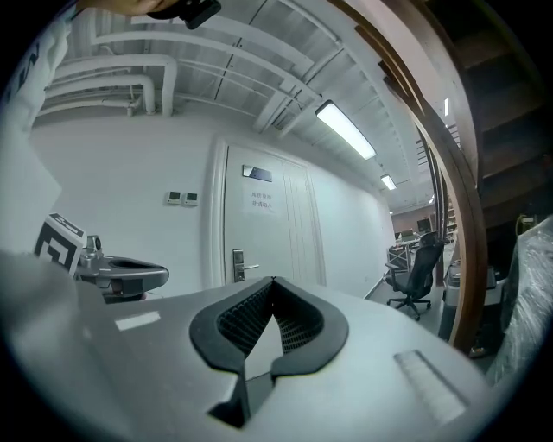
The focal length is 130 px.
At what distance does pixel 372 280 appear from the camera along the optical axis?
1.884m

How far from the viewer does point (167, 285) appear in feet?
1.826

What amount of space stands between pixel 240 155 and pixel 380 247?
3.151 meters

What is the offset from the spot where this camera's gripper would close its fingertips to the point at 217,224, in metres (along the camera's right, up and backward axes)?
(-0.371, 0.012, -0.682)

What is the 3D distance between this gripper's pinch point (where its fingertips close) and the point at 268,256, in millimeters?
869

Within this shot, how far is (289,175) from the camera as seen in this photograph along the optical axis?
1.261 metres

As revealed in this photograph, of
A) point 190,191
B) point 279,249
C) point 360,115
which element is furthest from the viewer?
point 360,115

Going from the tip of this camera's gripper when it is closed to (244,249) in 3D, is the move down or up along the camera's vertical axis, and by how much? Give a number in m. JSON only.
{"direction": "down", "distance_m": 0.162}

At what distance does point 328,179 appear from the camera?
167.7 cm

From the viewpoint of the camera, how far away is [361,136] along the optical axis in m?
1.127

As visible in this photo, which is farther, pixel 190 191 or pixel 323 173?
pixel 323 173

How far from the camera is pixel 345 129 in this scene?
3.456ft

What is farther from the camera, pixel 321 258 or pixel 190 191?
pixel 321 258

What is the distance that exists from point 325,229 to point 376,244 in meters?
1.768

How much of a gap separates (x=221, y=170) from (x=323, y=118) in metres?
0.980

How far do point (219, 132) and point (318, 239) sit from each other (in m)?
1.341

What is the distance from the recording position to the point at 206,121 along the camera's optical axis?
2.943 feet

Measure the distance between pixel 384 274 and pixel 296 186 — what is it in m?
2.908

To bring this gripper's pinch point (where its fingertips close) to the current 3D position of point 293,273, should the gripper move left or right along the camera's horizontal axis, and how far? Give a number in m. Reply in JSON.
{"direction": "right", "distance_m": 0.145}

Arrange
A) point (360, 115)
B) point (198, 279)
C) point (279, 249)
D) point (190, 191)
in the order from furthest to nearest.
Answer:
point (360, 115), point (279, 249), point (190, 191), point (198, 279)

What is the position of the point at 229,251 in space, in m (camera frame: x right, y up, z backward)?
(-0.305, -0.215, -0.802)

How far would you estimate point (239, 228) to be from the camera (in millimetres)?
876

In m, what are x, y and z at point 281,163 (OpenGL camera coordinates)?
(0.046, 0.545, -1.236)

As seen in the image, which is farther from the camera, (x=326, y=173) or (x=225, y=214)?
(x=326, y=173)

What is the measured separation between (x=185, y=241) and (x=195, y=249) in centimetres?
7.7

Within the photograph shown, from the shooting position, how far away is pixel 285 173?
1234 mm

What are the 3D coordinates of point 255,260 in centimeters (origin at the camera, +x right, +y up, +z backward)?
(-14.9, -29.3, -88.3)
